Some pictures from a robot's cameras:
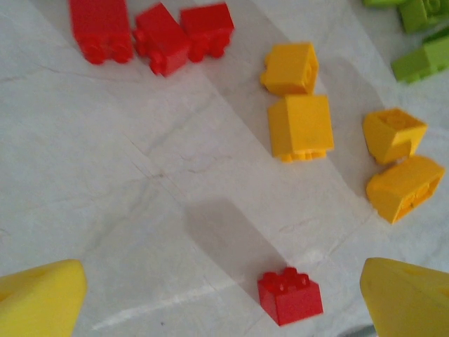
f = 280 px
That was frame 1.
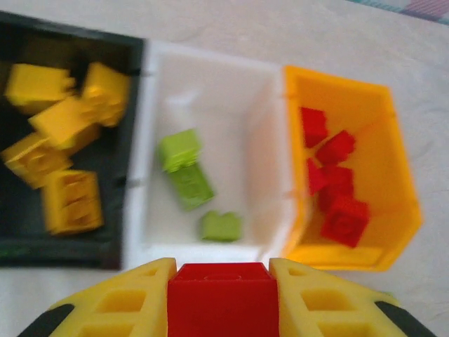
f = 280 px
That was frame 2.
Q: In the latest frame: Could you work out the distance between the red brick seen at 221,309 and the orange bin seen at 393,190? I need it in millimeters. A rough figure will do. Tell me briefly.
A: 243 mm or so.
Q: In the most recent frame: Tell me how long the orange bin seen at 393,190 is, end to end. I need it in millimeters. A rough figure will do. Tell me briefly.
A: I'd put the orange bin seen at 393,190 at 180 mm.
